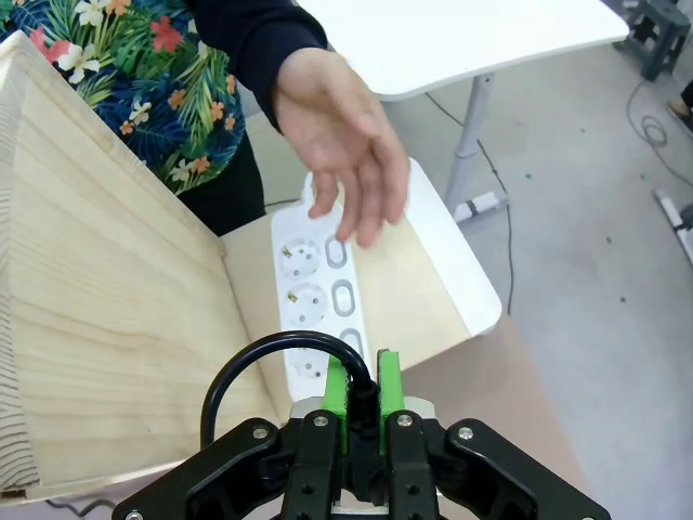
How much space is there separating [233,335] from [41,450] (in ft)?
0.765

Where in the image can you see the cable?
(233, 374)

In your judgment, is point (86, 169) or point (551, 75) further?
point (551, 75)

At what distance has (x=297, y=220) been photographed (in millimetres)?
387

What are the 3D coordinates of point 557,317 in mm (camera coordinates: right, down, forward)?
(733, 171, 1227)

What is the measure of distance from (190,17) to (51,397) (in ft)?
1.191

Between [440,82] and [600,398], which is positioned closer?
[440,82]

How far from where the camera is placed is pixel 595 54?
1657mm

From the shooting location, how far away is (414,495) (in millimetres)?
74

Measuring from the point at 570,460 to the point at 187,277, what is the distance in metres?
0.406

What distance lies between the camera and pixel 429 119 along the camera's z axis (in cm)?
155.9

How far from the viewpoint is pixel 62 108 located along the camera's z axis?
0.503ft

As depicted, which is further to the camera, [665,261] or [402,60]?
[665,261]

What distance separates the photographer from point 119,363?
0.469ft

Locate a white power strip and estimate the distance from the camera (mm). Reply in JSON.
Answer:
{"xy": [309, 293], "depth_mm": 363}

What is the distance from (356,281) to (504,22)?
1.834 feet

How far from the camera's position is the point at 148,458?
0.131 metres

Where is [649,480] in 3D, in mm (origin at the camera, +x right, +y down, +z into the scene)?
(1121, 785, 976)

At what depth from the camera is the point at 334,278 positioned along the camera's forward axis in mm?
365
